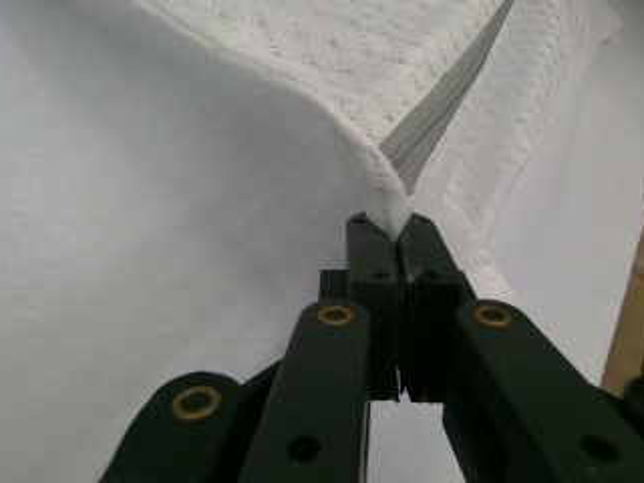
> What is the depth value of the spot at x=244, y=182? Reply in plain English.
Maybe 0.129 meters.
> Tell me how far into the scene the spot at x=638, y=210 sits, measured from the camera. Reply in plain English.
Around 0.222 meters.
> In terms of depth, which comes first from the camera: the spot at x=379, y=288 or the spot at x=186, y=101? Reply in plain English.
Closer: the spot at x=379, y=288
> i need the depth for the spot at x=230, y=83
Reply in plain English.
0.135 meters, roughly.
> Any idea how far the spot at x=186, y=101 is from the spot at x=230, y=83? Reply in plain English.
Roughly 0.015 meters in a straight line.
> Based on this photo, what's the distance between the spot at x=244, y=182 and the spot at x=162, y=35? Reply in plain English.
Roughly 0.049 meters in a straight line.
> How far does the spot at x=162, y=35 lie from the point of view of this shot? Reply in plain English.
Approximately 0.129 meters.
